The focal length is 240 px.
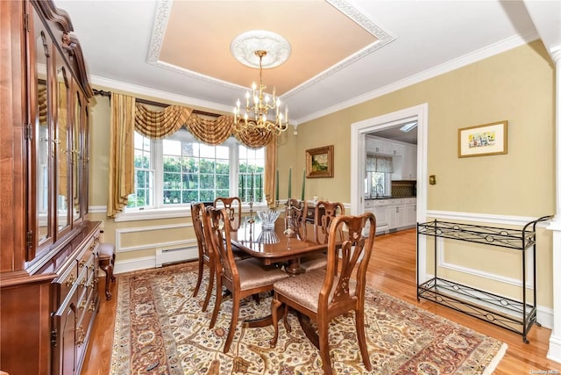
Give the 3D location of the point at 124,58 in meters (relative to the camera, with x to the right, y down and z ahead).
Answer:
(-1.64, -1.36, 2.51)

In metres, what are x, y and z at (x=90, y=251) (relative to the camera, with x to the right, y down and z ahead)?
(-1.41, 0.48, 1.77)

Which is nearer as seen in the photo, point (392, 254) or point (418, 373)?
point (418, 373)

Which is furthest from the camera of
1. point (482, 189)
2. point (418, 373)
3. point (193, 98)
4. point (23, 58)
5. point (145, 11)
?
point (193, 98)

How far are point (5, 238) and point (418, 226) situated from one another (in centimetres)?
308

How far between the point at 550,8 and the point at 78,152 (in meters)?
3.36

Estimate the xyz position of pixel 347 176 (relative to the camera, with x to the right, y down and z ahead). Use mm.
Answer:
(1071, -168, 3795)

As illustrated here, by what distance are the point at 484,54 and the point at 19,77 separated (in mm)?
3413

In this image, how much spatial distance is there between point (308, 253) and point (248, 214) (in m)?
2.42

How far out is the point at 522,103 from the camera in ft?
6.86

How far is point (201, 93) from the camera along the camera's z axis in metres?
3.42

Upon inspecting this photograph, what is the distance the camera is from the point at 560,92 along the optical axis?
161 centimetres

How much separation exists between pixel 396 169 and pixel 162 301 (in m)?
6.26

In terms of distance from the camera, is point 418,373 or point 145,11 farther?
point 145,11

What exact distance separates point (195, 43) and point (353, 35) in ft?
4.80

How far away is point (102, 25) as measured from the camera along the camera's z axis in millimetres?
1994

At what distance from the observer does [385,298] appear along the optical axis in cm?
244

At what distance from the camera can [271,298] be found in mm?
2393

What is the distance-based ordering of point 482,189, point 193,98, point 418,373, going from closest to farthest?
1. point 418,373
2. point 482,189
3. point 193,98

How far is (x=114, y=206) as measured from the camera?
9.78 feet

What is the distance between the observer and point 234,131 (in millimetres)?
3871

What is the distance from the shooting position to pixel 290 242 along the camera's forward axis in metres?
1.90

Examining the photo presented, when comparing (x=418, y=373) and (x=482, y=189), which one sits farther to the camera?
(x=482, y=189)
